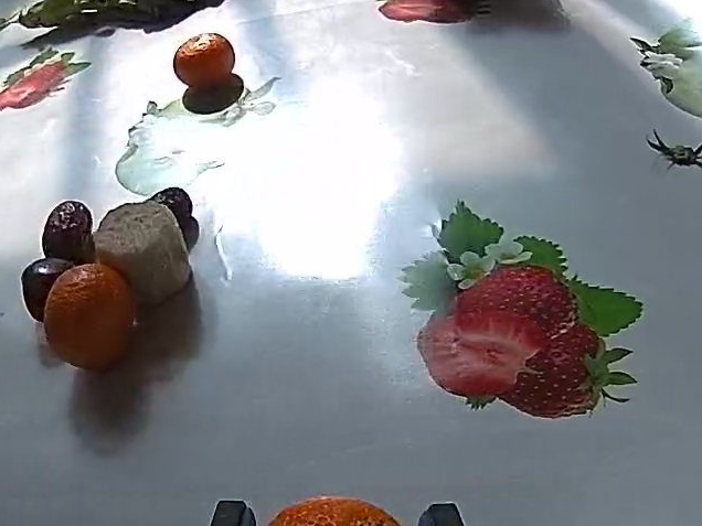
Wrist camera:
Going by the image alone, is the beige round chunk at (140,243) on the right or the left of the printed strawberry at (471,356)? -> left
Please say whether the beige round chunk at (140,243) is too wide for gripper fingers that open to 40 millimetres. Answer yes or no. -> no
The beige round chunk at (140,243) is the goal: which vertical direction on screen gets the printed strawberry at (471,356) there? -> up
